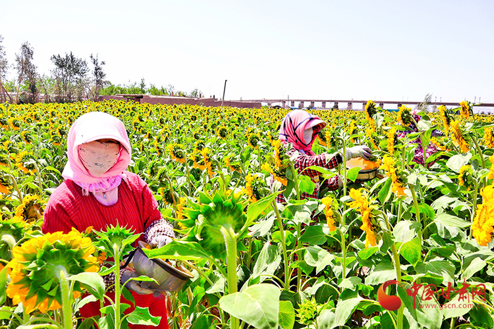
> Quick one: the metal pot at (159, 272) nearer the lens than the sunflower at (48, 268)? Yes or no?
no
> Quick one: pixel (134, 208) nearer the lens than the sunflower stem at (282, 246)? Yes or no?
no
> How far is the red striped shirt at (100, 214) from where the picture was taken (m)?
about 1.82 m
> is pixel (88, 191) behind pixel (5, 228) depth-wise
Yes or no?
yes
> How far is the pink headscarf at (92, 133) located from the sunflower stem at (282, 246) (m)?
about 0.93 m
> Tell me how far into the scene the pink headscarf at (92, 133) sits, measured from the camera. In m, please.
about 1.72 m
> Camera-to-pixel (70, 218) range (m)?
about 1.75 m
> Not the pixel distance, the real one: how far is pixel (70, 218) from the metal pot at (159, 272) (m)?
about 0.58 m
